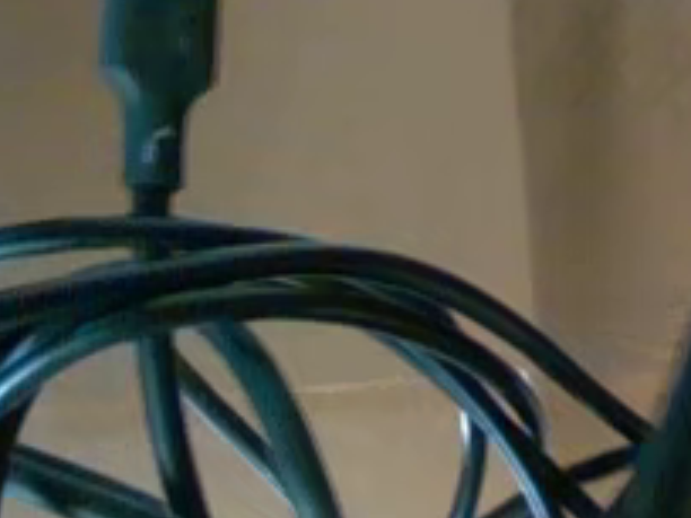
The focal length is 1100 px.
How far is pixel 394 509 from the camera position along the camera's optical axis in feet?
3.269

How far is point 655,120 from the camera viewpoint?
2.156ft

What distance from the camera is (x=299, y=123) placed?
3.374ft

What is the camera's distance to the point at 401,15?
1044 millimetres

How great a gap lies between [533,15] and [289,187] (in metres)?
0.267

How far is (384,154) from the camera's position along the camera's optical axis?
1.030 metres

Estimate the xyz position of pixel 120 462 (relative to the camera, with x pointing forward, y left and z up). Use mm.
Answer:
(972, 184, -172)

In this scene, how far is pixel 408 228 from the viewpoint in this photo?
1.024 meters

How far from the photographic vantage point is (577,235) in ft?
2.777

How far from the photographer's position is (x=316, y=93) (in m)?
1.032

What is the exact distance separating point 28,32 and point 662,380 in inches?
25.38

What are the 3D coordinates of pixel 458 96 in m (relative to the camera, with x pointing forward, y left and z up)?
(1.039, -0.109, 0.152)

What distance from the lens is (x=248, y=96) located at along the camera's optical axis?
1.028 m

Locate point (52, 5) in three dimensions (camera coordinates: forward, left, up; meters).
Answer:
(1.025, 0.248, 0.220)
